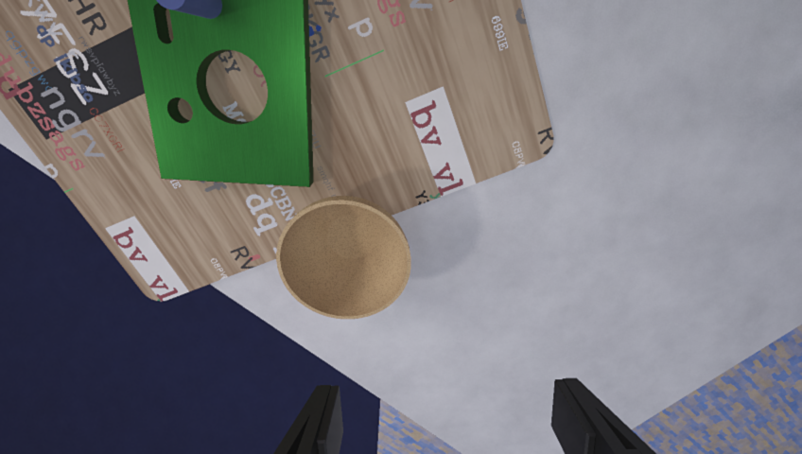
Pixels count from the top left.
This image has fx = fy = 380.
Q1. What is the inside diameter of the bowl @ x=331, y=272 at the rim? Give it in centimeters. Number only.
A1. 10

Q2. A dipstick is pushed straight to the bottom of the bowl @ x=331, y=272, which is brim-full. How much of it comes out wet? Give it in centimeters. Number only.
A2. 5

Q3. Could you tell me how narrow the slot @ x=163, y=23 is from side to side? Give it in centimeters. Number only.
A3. 1

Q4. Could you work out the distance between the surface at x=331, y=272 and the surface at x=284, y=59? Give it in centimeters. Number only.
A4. 18

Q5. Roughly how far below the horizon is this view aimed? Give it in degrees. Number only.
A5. 67

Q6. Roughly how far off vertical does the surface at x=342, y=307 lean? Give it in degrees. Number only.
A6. 9

